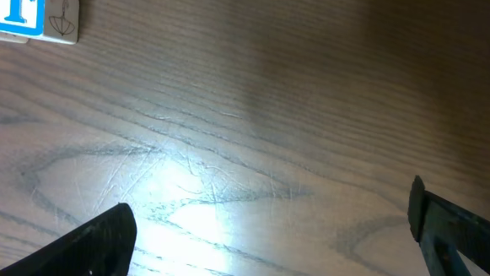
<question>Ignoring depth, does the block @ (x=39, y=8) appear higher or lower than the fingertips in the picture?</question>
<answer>higher</answer>
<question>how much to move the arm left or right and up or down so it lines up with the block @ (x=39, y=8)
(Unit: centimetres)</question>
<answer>left 12.4 centimetres and up 6.6 centimetres</answer>
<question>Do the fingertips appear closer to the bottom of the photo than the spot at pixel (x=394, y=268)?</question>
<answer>no</answer>
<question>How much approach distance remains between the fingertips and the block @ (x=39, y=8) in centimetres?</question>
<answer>around 8.7 centimetres</answer>
